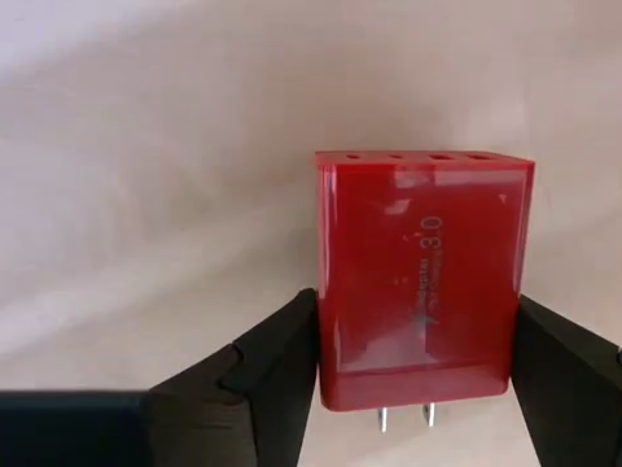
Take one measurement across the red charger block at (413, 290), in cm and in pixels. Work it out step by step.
True span ≈ 4.3 cm
Opposite edges: (318, 290), (518, 290)
Apparent span = 518 - 318 = 200 px
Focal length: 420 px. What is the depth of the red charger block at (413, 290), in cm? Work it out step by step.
Depth = focal length × true span / apparent span = 420 × 4.3 / 200 = 9.0 cm
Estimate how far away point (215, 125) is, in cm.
10.3
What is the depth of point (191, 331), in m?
0.12
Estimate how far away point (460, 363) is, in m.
0.09
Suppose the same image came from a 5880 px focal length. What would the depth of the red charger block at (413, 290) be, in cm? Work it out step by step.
Depth = focal length × true span / apparent span = 5880 × 4.3 / 200 = 126.4 cm
